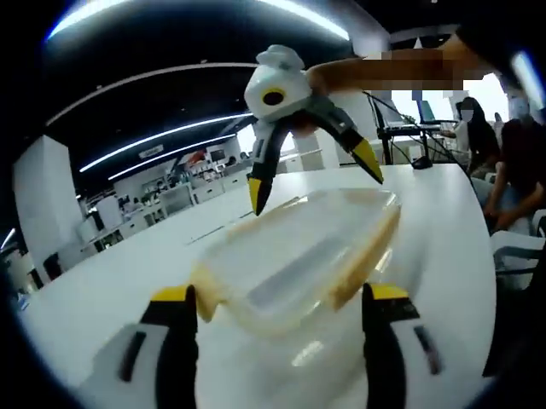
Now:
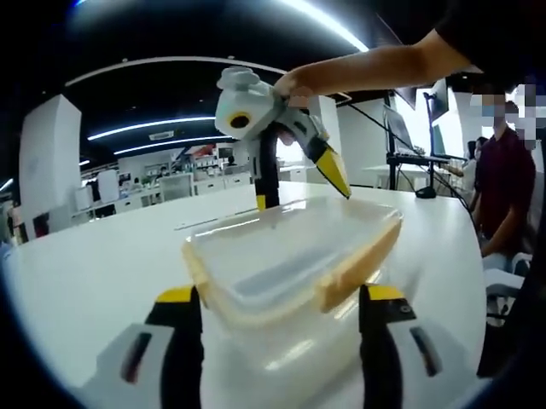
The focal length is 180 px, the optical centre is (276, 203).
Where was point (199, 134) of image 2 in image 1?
[188, 142]
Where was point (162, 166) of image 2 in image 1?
[158, 181]
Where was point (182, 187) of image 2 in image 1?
[182, 199]
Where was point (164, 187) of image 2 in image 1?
[164, 201]
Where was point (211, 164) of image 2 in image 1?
[205, 169]
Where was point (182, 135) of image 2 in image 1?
[172, 147]
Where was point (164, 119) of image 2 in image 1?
[151, 135]
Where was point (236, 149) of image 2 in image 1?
[228, 149]
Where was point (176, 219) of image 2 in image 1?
[183, 233]
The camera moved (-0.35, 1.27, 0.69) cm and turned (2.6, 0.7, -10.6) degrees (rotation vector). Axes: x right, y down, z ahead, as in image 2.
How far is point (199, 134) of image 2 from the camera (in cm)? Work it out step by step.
In image 1: (188, 142)
Lens distortion: too large to triangulate
Depth by eye ≈ 536.1 cm
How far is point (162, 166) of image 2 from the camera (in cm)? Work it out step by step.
In image 1: (158, 181)
Lens distortion: too large to triangulate
Depth by eye ≈ 527.4 cm
